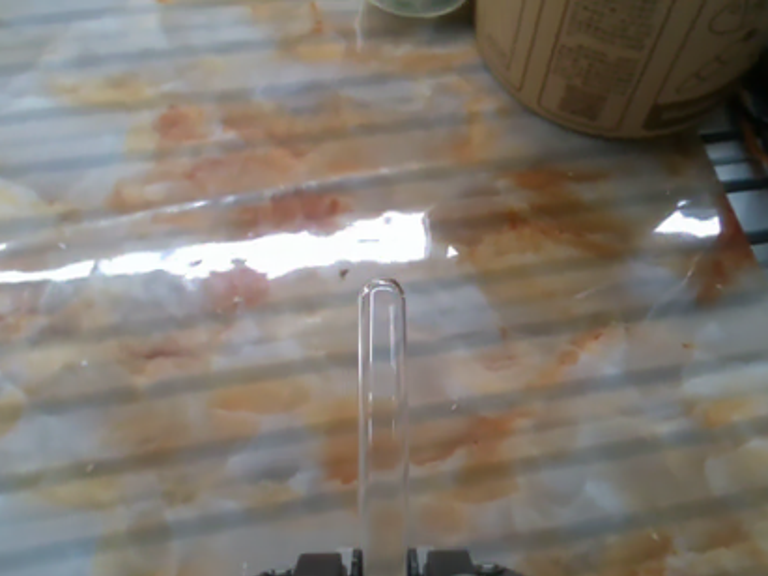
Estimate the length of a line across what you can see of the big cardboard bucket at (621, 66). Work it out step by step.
True span ≈ 16.3 cm
Edge pixels: (490, 68), (748, 68)
Span in pixels = 748 − 490 = 258 px
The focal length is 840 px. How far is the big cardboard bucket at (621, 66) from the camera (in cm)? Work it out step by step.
Distance = focal length × true span ÷ span in pixels = 840 × 16.3 ÷ 258 = 53.1 cm
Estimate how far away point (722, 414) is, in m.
0.494
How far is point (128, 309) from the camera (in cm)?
49.8
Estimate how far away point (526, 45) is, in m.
0.531
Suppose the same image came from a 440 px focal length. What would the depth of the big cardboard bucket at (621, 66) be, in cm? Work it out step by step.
Distance = focal length × true span ÷ span in pixels = 440 × 16.3 ÷ 258 = 27.8 cm
